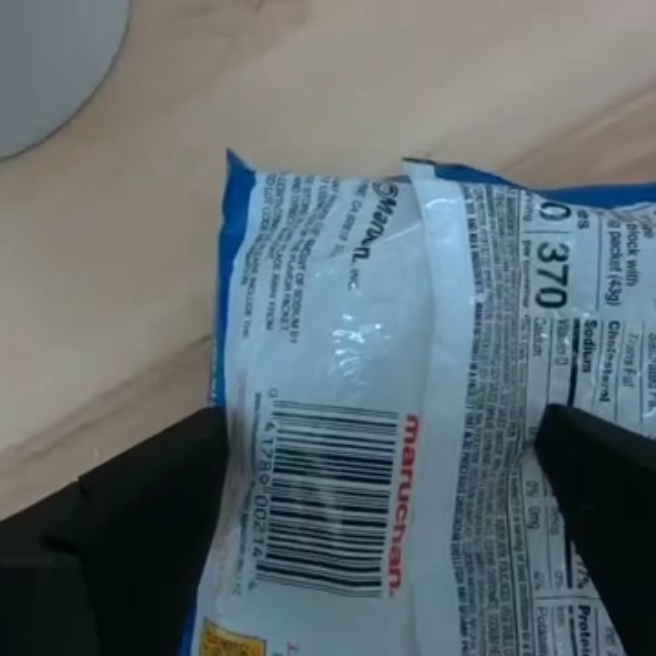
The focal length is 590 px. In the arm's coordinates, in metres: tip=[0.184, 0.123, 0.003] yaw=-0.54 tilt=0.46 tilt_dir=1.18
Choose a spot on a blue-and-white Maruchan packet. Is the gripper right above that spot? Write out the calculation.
Blue-and-white Maruchan packet: pixel (474, 328)
Where the gripper would land: (388, 436)
Gap right in the picture ≈ 0.015 m
Gap up in the picture ≈ 0.020 m
Picture right, in the arm's axes = (cos(yaw), sin(yaw)) = (cos(-0.54), sin(-0.54)) = (0.858, -0.514)
Picture up, in the arm's axes = (-sin(yaw), cos(yaw)) = (0.514, 0.858)
Move = gap right · picture right + gap up · picture up = 0.015 · (0.858, -0.514) + 0.020 · (0.514, 0.858) = (0.023, 0.009) m
New position = tip + move = (0.184, 0.123) + (0.023, 0.009) = (0.207, 0.132) m
Distance to move = √(0.023² + 0.009²) = 0.025 m
Lined up (within 0.02 m)? 0.025 ≥ 0.02, so no
